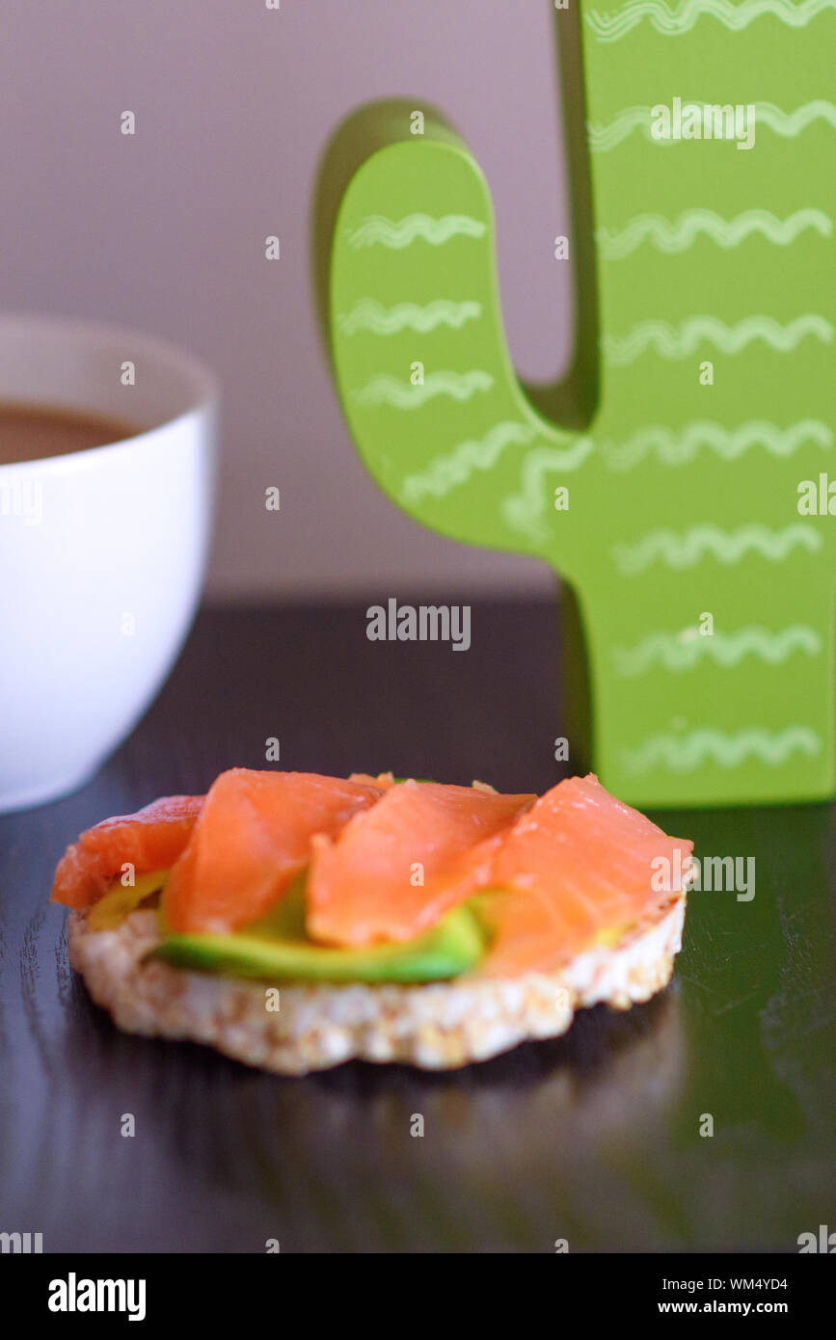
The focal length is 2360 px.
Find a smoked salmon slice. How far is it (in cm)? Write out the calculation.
Pixel: (401, 861)
Opposite edges: (310, 927), (535, 796)
Apparent size = sqrt((535 - 310)^2 + (927 - 796)^2) = 260 px
Physical size: about 3.9 cm
Distance = focal length * physical size / apparent size = 2360 * 3.9 / 260 = 35.4 cm
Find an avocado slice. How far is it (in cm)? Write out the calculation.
Pixel: (322, 961)
Opposite edges: (153, 951), (482, 951)
Apparent size = 482 - 153 = 329 px
Physical size: about 4.7 cm
Distance = focal length * physical size / apparent size = 2360 * 4.7 / 329 = 33.7 cm
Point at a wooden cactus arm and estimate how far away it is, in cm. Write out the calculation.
Pixel: (429, 335)
Opposite edges: (377, 106), (485, 545)
Apparent size = sqrt((485 - 377)^2 + (545 - 106)^2) = 452 px
Physical size: about 7.7 cm
Distance = focal length * physical size / apparent size = 2360 * 7.7 / 452 = 40.2 cm
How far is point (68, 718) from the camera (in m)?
0.42
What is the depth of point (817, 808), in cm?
42.6
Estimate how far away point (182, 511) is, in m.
0.42
